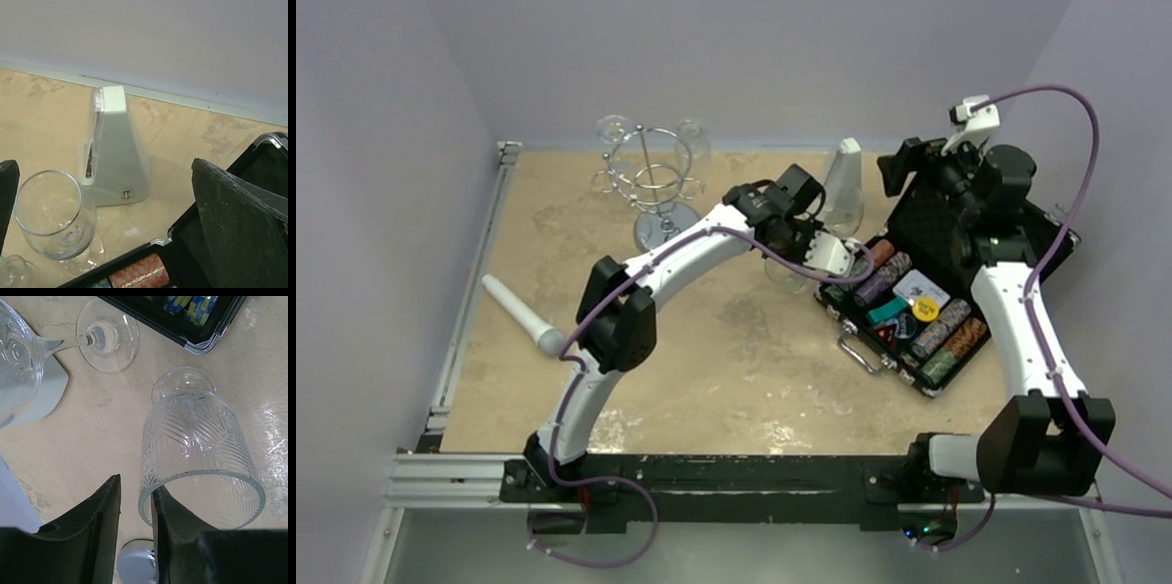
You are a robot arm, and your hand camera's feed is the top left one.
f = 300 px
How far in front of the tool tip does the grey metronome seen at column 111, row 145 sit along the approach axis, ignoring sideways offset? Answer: About 13.0cm
